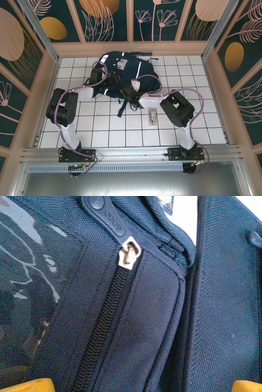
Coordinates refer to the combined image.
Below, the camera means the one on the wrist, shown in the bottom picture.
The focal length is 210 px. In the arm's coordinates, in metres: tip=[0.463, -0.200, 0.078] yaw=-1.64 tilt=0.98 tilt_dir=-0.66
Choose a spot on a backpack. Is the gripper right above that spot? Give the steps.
Backpack: at (224, 292)
Going straight down, the gripper lands at: (113, 388)
Gap right in the picture ≈ 0.095 m
Gap up in the picture ≈ 0.075 m
Picture right, in the arm's axes = (cos(yaw), sin(yaw)) = (cos(-1.64), sin(-1.64)) = (-0.069, -0.998)
Picture up, in the arm's axes = (-sin(yaw), cos(yaw)) = (0.998, -0.069)
Move = gap right × picture right + gap up × picture up = 0.095 × (-0.069, -0.998) + 0.075 × (0.998, -0.069) = (0.068, -0.100) m
New position = tip + move = (0.463, -0.200) + (0.068, -0.100) = (0.531, -0.300) m
Length of the move = √(0.068² + (-0.100)²) = 0.121 m
Lined up (within 0.02 m)? 0.121 ≥ 0.02, so no
